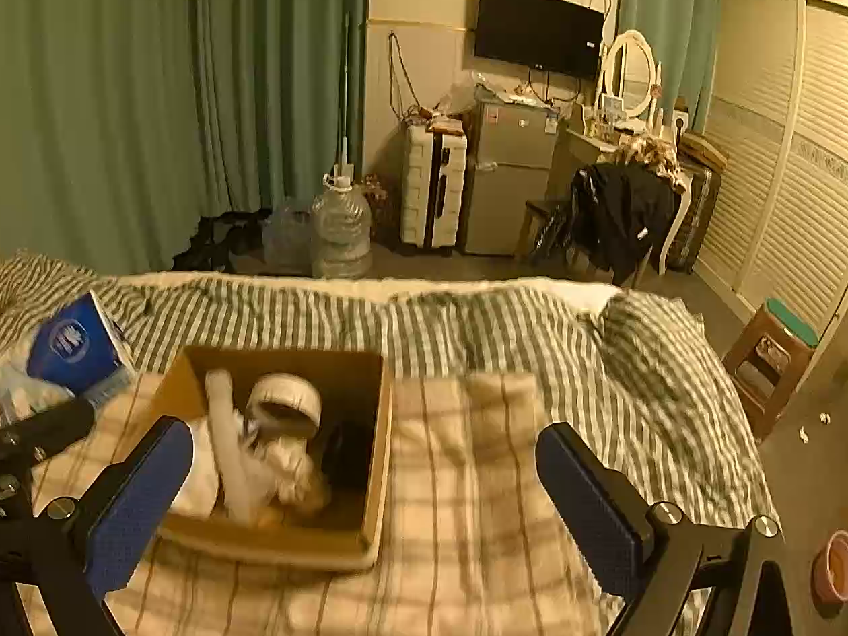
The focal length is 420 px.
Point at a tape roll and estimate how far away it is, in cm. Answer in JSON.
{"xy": [285, 404], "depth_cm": 37.9}
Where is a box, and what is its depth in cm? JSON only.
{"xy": [341, 538], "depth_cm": 24.5}
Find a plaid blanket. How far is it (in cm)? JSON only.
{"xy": [480, 610], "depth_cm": 26.5}
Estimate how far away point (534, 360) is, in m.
0.447
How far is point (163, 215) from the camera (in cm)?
174.3
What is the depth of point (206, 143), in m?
1.973
